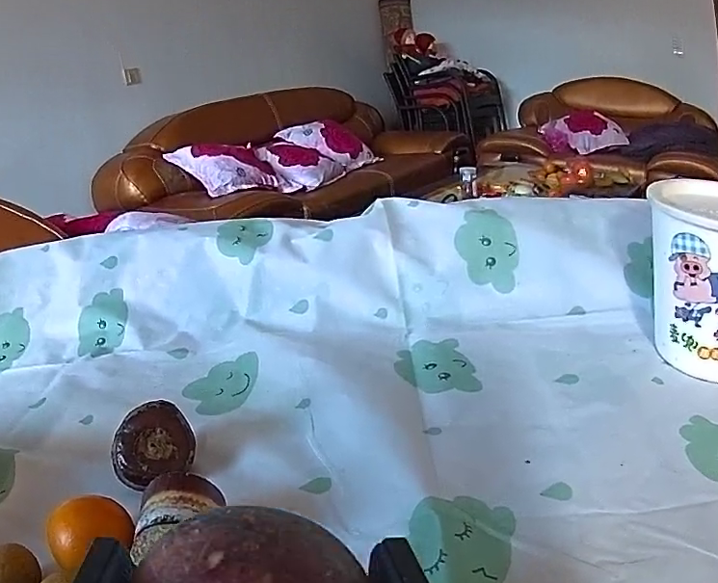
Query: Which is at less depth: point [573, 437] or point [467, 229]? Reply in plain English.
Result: Point [573, 437] is the nearer one.
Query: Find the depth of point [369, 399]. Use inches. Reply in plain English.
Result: I'd estimate 11.5in.
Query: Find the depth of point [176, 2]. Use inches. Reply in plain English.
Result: Roughly 115.3in from the viewpoint.
